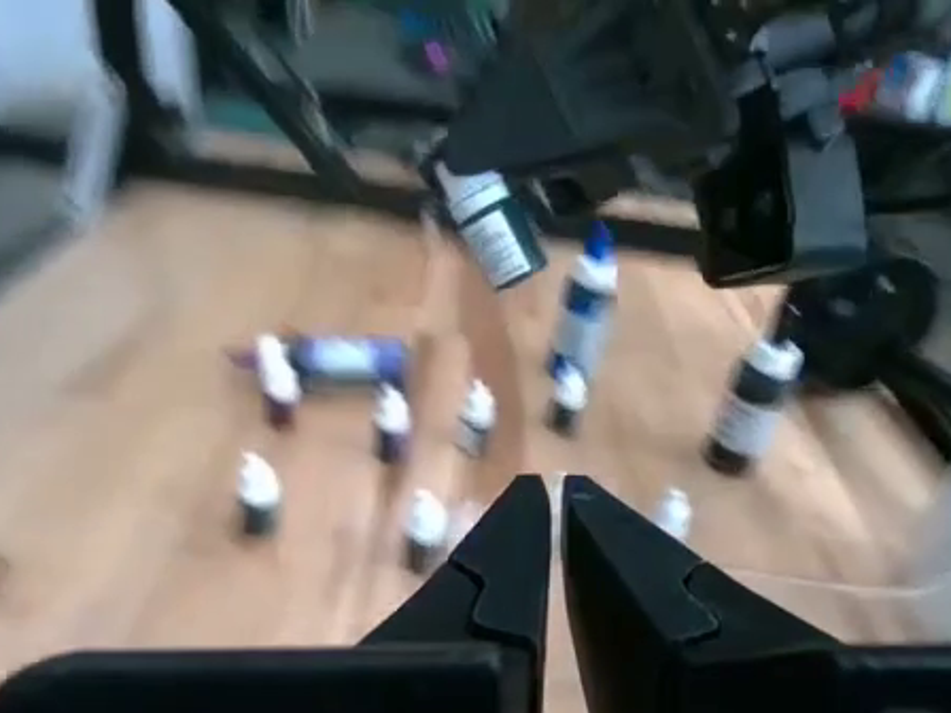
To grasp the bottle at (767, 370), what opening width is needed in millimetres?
33 mm.

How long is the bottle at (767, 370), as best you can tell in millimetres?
116 mm.

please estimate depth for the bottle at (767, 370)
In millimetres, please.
419 mm.

